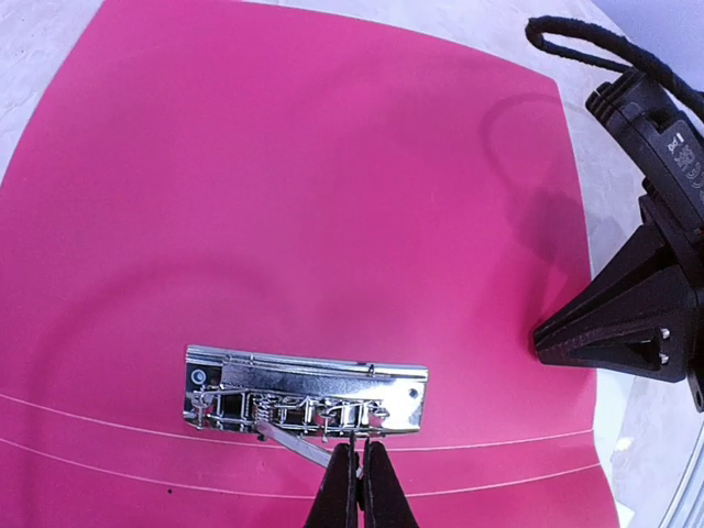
From this vantage point, how far off is the chrome clip at (303, 402)? I need it in cm. Leave out the unit. 13.8
Between the point at (512, 174) and the point at (140, 341), what's closest to the camera? point at (140, 341)
Report the depth value at the point at (404, 460). I need it in cm. Leave out the unit. 15.2
How far away from the viewer does the point at (473, 475) sit? I need it in cm. Leave out the unit. 15.3
I'd like the distance from the camera to the point at (188, 125). I need it in cm. Leave out the unit. 16.7
Need depth of the point at (161, 242) from the camera. I need it in cm. Leave out the unit. 15.1
distance from camera to the point at (36, 216)? I need it in cm. Leave out the unit. 14.0
